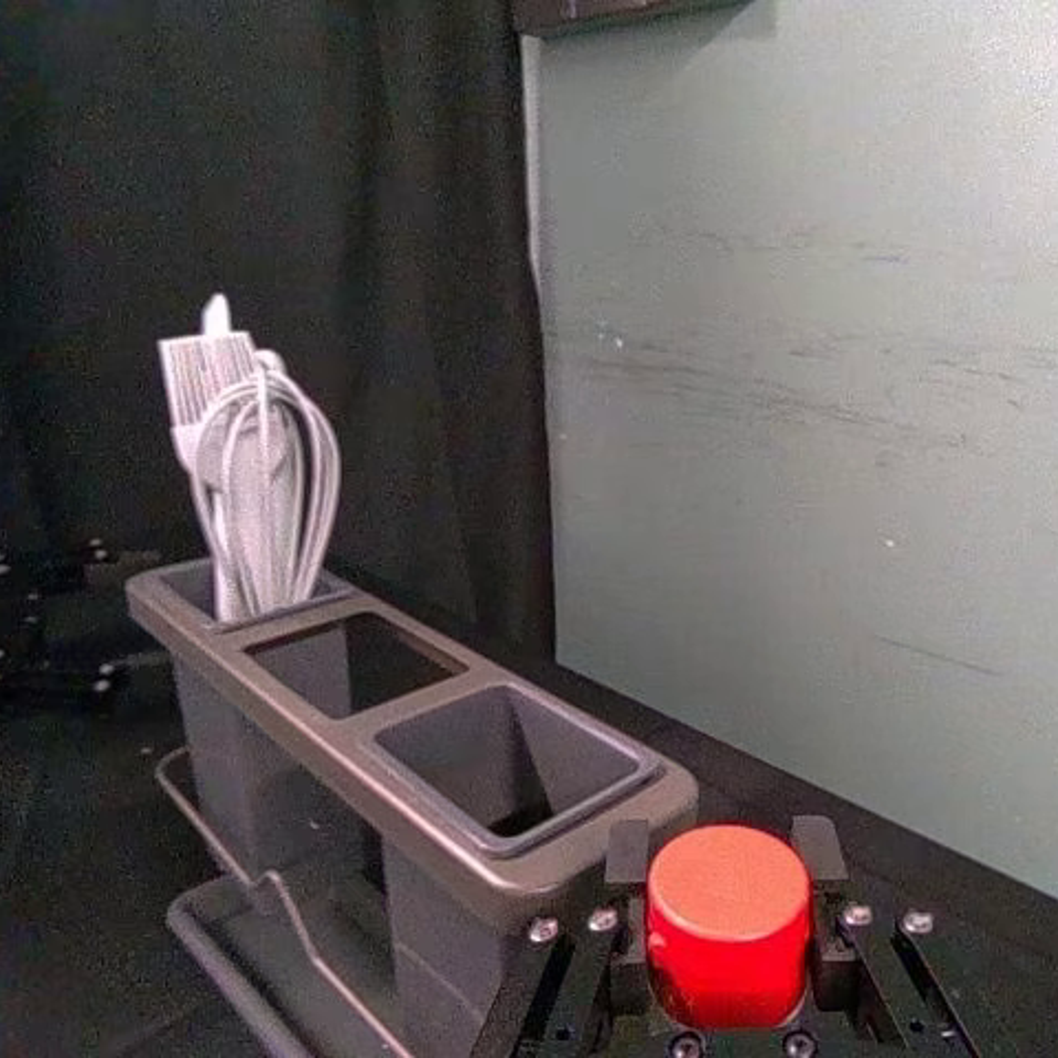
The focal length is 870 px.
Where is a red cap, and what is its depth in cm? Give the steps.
Pixel: (726, 924)
Endpoints: (646, 926), (814, 926)
Size in pixels = 814 - 646 = 168 px
Real size ≈ 2.6 cm
Depth = focal length * real size / size in pixels = 870 * 2.6 / 168 = 13.5 cm
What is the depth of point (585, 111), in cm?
86.2
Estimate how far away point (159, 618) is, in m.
0.292
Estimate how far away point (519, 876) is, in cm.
18.0
